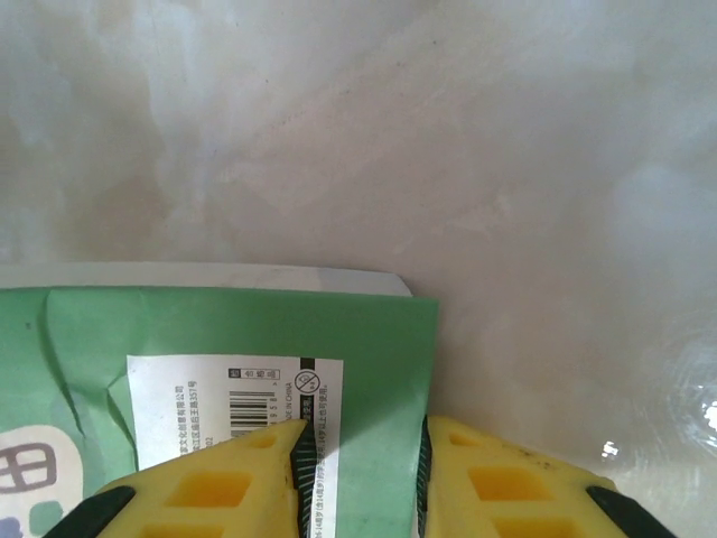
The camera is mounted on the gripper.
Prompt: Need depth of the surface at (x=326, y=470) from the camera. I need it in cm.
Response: ~9.5 cm

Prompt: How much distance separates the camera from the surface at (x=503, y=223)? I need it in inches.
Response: ~3.2 in

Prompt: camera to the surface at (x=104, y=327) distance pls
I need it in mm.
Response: ~93 mm

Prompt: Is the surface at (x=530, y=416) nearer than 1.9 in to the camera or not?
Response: no

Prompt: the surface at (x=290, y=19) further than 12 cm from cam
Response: no

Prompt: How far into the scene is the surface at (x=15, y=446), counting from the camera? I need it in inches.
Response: ~4.1 in

